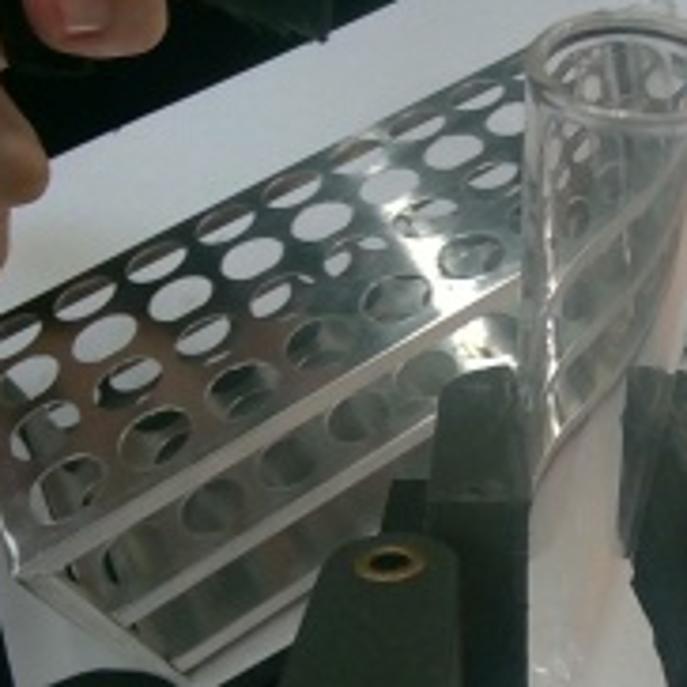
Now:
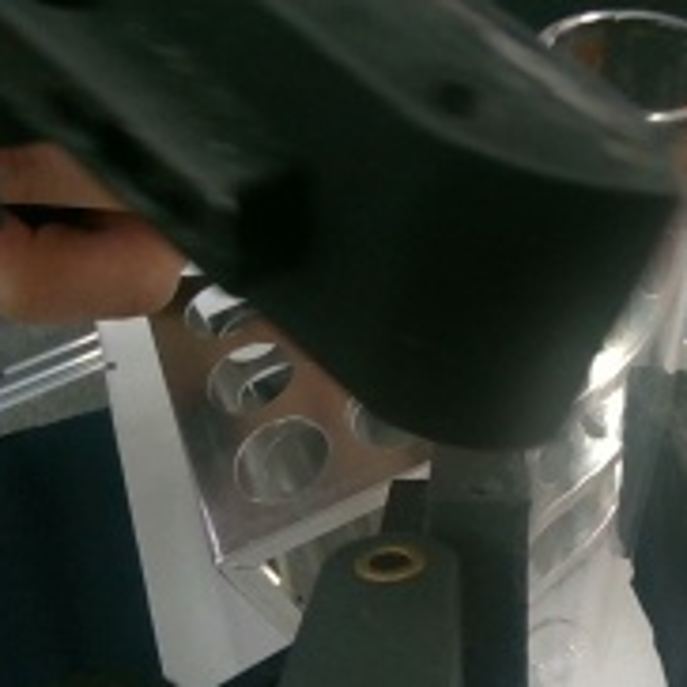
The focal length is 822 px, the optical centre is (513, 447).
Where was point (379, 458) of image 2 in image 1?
[144, 475]
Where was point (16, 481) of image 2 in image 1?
out of view
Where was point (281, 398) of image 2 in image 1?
[68, 442]
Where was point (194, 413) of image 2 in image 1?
out of view
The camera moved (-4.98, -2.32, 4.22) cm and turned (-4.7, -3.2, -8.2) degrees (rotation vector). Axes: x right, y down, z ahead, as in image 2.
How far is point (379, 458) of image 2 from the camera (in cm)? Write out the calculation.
Same point in image 1: (144, 475)
Lens distortion: small
Corrected for the turn = (144, 475) rotated by (4.7, 3.2, 8.2) degrees = (201, 359)
Shift in x = 201 - 379 = -178 px
Pixels from centre = 201 - 513 = -312 px
Depth = (focal length * move right - pixels from centre * move ahead) / shift = (822 * (-4.98) - (-312) * 4.22) / (-178) = (-4093.56 - (-1316.64)) / (-178) = -2776.92 / (-178) = 15.6 cm
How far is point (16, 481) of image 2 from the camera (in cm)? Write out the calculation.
Same point in image 1: out of view, so can't triangulate
Depth by eye ≈ 31.3 cm
